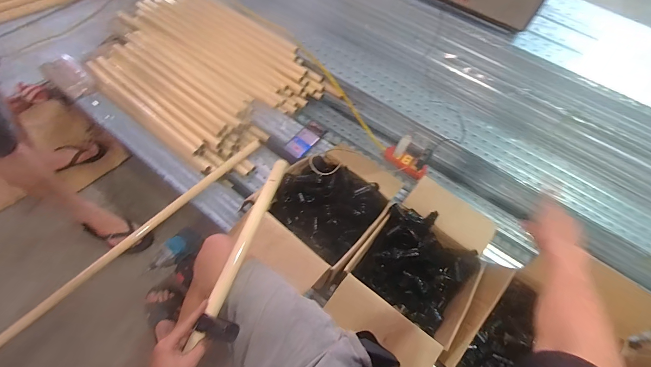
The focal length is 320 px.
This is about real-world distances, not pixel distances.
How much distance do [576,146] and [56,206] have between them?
167.3 cm

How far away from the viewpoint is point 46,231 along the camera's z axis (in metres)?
1.02

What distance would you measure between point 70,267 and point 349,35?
4.241ft

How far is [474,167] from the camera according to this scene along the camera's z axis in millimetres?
1100

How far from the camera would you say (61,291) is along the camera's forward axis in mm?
895

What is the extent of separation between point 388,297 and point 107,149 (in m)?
1.13

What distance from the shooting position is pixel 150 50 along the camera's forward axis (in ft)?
4.21

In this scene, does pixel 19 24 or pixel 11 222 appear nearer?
pixel 11 222

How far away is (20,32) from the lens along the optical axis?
1328mm

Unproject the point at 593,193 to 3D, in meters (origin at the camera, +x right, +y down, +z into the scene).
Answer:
(0.805, 0.030, 0.960)

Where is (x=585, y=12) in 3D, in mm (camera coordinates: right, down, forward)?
(816, -535, 1003)

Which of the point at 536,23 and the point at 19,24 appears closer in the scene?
the point at 536,23

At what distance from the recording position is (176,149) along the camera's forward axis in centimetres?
149.5

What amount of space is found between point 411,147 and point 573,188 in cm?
50.8

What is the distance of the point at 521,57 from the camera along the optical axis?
92.3 centimetres

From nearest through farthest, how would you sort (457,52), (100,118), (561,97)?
(561,97)
(457,52)
(100,118)

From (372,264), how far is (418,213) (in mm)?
202

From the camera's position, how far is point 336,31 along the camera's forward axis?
128.8 cm

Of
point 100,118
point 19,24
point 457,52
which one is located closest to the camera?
point 457,52

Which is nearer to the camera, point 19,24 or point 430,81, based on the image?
point 430,81

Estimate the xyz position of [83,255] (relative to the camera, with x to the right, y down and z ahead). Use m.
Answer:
(-0.818, 0.245, 1.082)

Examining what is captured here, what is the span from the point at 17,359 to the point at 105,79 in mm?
941

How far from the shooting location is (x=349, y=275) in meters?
0.78
